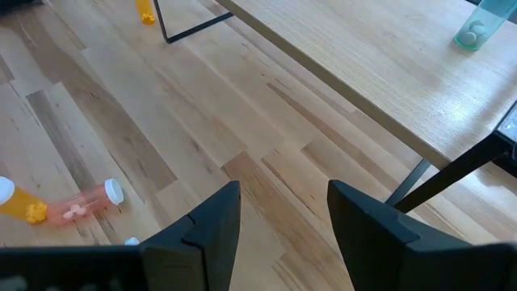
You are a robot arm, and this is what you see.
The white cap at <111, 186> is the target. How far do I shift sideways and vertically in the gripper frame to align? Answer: The sideways and vertical offset from the gripper's axis to the white cap at <111, 186> is 0.162 metres to the left and 0.073 metres down.
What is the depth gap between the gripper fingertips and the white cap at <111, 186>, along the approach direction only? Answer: Approx. 0.132 metres.
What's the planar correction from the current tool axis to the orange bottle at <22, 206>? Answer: 0.231 metres to the left and 0.079 metres down, then it's aligned.
